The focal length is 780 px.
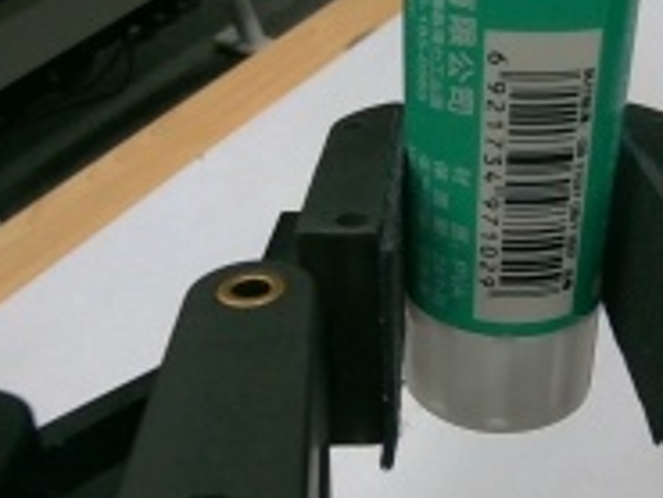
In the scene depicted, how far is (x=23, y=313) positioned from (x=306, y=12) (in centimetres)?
179.7

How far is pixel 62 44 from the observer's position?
1.71 meters

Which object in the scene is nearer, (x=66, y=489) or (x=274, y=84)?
(x=66, y=489)

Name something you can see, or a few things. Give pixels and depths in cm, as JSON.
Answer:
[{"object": "glue stick", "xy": [521, 80], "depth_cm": 8.0}]

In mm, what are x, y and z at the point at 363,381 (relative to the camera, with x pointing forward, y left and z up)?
(84, -4, -14)

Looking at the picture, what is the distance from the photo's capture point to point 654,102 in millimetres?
346

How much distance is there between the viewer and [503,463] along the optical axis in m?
0.24

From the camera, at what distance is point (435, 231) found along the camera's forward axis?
3.73 inches

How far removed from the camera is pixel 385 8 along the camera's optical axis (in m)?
0.54

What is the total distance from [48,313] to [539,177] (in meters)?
0.33

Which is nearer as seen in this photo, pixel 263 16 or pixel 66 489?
pixel 66 489

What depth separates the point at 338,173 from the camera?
9.0 cm

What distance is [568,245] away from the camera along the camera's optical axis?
90mm

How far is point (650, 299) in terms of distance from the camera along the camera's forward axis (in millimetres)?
83

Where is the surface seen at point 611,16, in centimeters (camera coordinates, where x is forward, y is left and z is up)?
(7.6, -2.9, 2.4)

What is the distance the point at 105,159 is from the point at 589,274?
17.50 inches

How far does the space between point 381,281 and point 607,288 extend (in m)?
0.04
